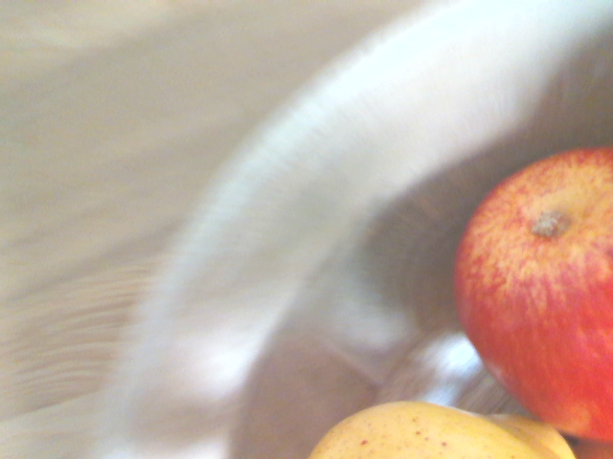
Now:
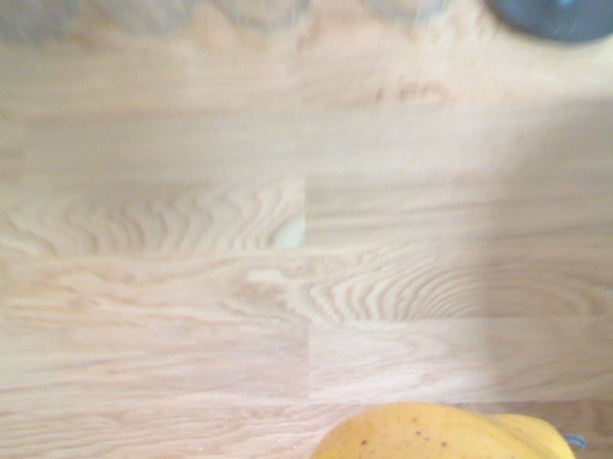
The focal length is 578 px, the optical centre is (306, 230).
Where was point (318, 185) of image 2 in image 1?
out of view
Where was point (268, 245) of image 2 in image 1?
out of view
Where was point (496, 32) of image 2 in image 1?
out of view
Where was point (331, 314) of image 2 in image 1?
out of view
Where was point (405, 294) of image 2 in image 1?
out of view
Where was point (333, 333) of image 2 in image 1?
out of view
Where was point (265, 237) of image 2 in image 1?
out of view
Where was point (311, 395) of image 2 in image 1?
out of view
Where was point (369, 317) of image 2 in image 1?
out of view
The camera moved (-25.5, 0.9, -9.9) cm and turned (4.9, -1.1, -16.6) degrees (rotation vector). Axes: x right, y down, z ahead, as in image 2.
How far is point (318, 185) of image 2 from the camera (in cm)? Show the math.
In image 1: out of view, so can't triangulate
Depth ≈ 38.2 cm
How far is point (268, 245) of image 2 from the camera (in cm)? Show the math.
In image 1: out of view, so can't triangulate
Depth ≈ 37.4 cm
